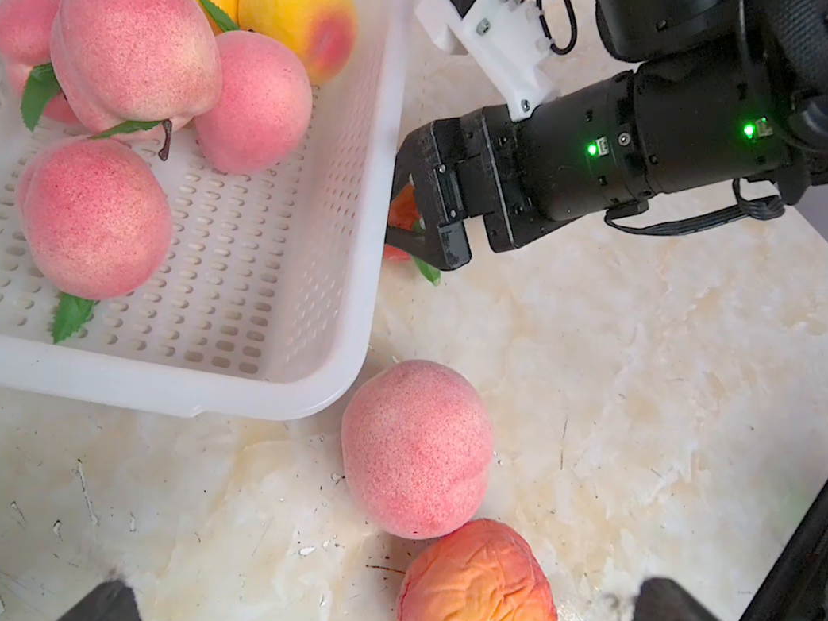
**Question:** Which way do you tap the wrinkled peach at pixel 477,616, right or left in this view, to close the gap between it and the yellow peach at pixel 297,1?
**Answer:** Left.

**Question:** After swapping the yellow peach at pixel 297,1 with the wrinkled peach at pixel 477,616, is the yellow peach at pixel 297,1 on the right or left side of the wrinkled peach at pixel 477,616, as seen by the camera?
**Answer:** Right.

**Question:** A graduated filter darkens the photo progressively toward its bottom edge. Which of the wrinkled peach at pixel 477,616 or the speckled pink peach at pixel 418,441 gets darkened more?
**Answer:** The wrinkled peach.

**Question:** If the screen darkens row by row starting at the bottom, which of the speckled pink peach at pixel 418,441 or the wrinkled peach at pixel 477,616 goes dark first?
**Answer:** The wrinkled peach.

